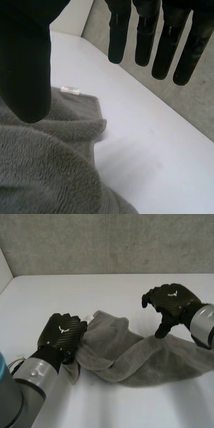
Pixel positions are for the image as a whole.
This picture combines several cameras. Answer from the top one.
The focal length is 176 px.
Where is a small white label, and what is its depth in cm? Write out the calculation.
Pixel: (69, 89)
Endpoints: (60, 87), (80, 92)
Size in the image = sqrt((80 - 60)^2 + (92 - 87)^2) = 21 px
True size: about 5.2 cm
Distance from the camera = focal length * true size / size in the image = 176 * 5.2 / 21 = 43.6 cm
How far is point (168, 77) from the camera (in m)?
0.698
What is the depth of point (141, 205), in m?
0.285
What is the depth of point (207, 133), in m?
0.633
